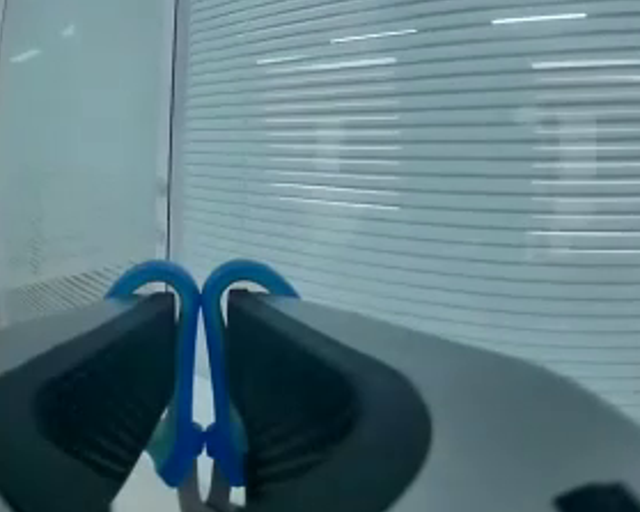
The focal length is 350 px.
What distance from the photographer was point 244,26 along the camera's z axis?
0.519 metres

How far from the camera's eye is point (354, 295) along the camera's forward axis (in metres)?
0.582

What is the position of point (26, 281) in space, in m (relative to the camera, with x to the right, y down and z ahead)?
(-0.977, 0.169, 0.963)

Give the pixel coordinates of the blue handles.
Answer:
[198,334]

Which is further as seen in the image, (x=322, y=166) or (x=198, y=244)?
(x=198, y=244)

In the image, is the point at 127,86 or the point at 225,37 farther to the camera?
the point at 127,86

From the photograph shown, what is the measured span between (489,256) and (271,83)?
0.422m

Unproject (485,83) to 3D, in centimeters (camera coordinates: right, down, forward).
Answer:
(23.8, -21.0, 44.3)

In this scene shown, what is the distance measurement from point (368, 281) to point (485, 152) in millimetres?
246

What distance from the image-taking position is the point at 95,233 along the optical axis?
75.9cm

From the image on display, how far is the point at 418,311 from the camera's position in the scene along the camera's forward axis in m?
0.555

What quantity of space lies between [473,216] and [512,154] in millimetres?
96

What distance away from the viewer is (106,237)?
0.746 m

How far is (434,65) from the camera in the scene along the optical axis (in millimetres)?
456

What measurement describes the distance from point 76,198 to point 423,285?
2.691 ft

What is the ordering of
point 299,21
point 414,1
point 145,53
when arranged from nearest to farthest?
point 414,1 → point 299,21 → point 145,53

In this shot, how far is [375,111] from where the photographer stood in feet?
1.642

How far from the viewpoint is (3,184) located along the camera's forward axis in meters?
0.914
